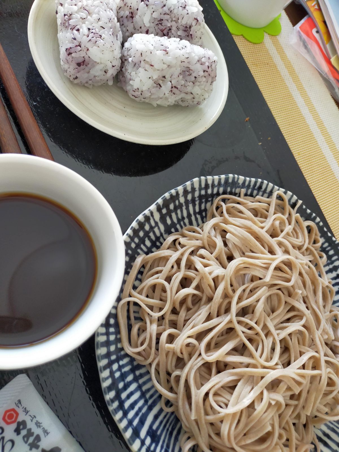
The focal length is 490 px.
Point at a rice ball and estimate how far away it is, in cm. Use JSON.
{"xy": [167, 70], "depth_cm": 34.8}
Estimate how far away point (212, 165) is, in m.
0.387
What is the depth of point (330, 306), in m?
0.365
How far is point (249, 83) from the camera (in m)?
0.431
